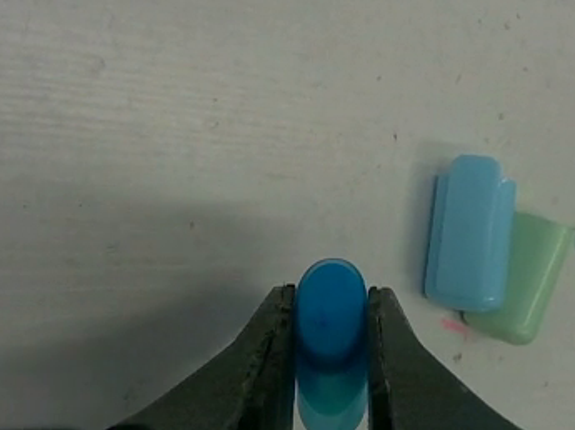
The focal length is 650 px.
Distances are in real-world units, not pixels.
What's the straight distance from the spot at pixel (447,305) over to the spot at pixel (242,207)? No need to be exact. About 7 centimetres
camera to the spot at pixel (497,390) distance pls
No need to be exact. About 21 centimetres
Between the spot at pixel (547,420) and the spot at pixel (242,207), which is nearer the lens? The spot at pixel (242,207)
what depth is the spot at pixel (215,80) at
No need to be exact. About 17 centimetres
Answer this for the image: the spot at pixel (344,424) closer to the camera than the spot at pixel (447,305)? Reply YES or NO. YES
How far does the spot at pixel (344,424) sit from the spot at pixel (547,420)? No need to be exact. About 13 centimetres
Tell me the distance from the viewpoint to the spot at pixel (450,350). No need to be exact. About 20 centimetres
